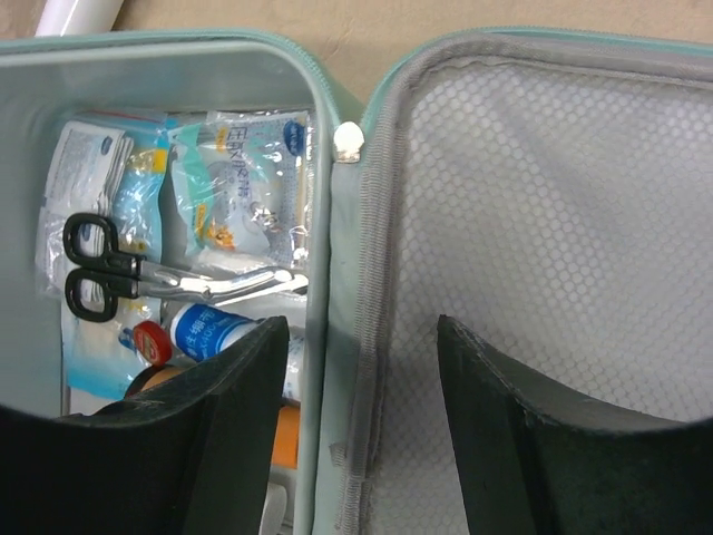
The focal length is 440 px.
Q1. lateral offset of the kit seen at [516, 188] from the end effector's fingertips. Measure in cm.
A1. 5.3 centimetres right.

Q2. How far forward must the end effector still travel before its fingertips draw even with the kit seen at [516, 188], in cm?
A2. 3.7 centimetres.

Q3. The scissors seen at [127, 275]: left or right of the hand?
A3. Left.

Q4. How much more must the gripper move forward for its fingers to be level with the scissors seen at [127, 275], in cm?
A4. 6.8 centimetres.

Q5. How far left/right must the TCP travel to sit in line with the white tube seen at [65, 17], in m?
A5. 0.171 metres left.

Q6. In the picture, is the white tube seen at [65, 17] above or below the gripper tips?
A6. Above.

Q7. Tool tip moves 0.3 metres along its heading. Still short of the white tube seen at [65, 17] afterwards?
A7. No.

